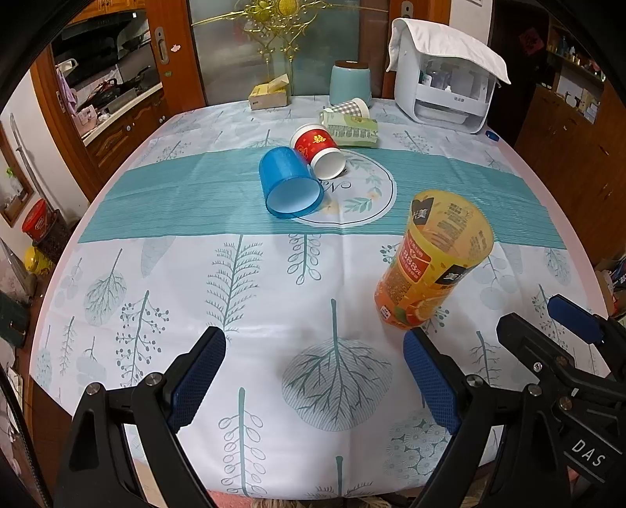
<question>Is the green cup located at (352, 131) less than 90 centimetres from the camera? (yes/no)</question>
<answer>Yes.</answer>
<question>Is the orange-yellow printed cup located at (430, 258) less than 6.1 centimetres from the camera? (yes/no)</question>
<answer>No.</answer>
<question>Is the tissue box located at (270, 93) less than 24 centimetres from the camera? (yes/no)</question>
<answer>No.</answer>
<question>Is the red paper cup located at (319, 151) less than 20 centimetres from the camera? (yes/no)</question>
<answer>No.</answer>
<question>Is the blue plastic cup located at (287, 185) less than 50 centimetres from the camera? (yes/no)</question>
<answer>Yes.</answer>
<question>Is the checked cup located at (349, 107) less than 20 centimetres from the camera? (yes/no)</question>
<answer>No.</answer>
